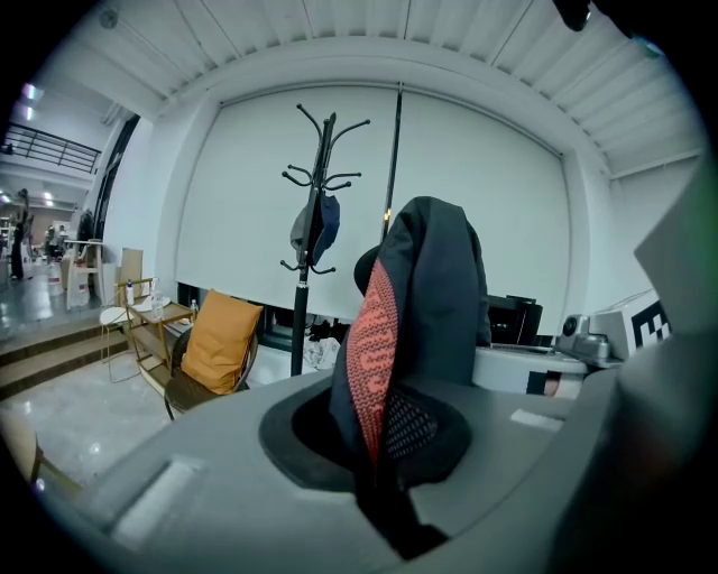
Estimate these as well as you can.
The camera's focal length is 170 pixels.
the spot at 385,176 depth	935 mm.
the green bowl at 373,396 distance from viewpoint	Not in this picture.
